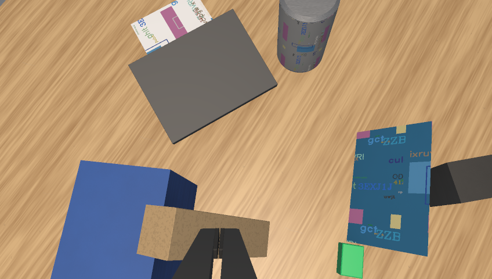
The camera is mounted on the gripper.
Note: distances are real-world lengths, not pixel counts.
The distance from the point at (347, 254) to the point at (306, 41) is 0.25 meters.
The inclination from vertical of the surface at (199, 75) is 78°.
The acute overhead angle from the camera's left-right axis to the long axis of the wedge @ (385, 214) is 80°.
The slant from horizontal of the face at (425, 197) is 51°.
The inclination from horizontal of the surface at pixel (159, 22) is 0°.
